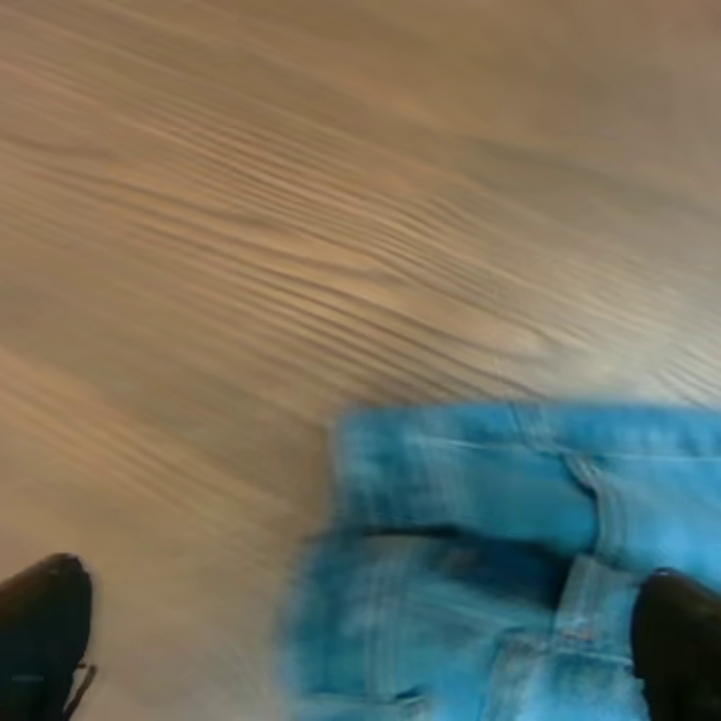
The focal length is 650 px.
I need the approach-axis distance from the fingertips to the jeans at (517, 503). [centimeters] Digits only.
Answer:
16.1
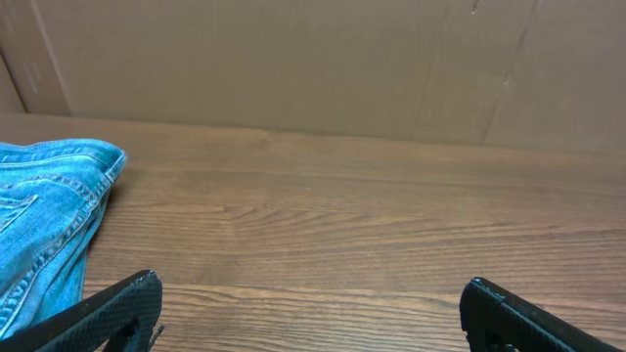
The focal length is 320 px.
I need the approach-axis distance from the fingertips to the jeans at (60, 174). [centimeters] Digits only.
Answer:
20.9
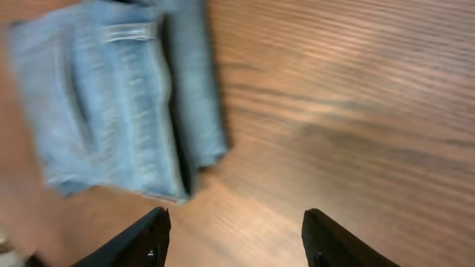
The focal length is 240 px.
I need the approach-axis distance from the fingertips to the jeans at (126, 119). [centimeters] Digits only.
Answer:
13.1
